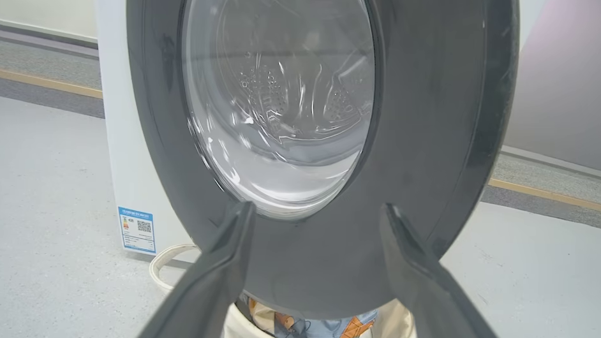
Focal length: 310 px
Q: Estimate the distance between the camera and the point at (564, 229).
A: 1141mm
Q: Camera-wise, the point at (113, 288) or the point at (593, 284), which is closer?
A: The point at (113, 288)
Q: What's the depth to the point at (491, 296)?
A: 784mm
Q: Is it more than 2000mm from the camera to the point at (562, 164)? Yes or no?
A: No
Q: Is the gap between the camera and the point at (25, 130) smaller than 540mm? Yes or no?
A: No
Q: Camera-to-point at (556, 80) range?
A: 1254mm
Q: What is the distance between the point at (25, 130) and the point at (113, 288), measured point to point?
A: 875mm
